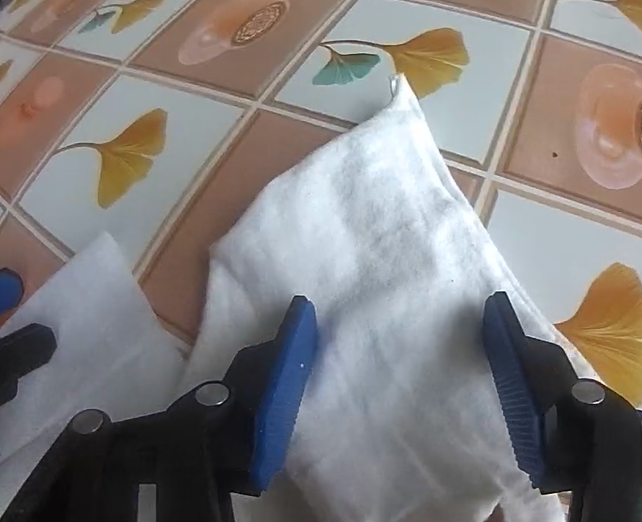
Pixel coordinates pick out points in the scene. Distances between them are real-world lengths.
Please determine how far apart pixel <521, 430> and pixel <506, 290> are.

Around 5.1 cm, point to point.

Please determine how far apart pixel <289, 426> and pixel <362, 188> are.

Around 8.2 cm, point to point.

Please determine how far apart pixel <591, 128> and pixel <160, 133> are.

Around 18.4 cm, point to point.

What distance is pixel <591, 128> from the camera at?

Depth: 14.7 cm.

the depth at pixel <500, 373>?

Depth: 10.2 cm.

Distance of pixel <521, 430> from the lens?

Roughly 8.3 cm from the viewpoint.

